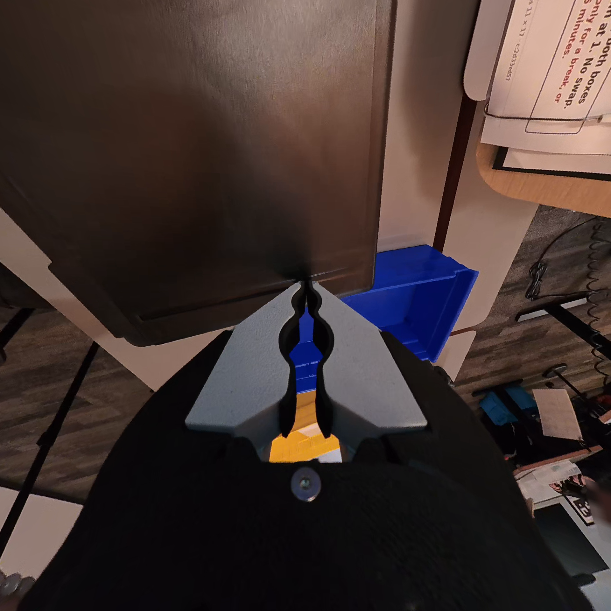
Operator: How far from the camera would you say the spot at (175, 65) is (cm)?
Robot: I'd estimate 8.3 cm.
Operator: Which is farther out, the spot at (336, 214) or the spot at (550, 348)?
Robot: The spot at (550, 348), I'd say.
Operator: Need the farther of the spot at (380, 110) and the spot at (564, 233) from the camera.
Robot: The spot at (564, 233) is deeper.
Operator: Camera distance of the spot at (315, 312) (cm)?
Robot: Approximately 11.3 cm.
